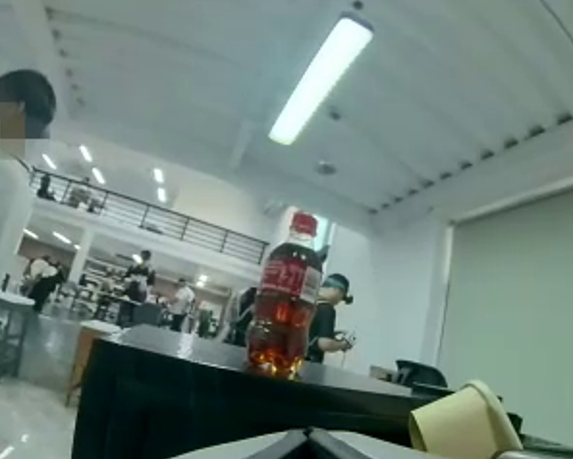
- How much distance separates the camera from the spot at x=465, y=311?
- That's 221cm.
- Next: the spot at x=350, y=317 or the spot at x=396, y=346, which is closer to the camera?
- That's the spot at x=396, y=346.
- How far do you reckon the spot at x=352, y=137 is from the spot at x=396, y=346?
- About 201cm.
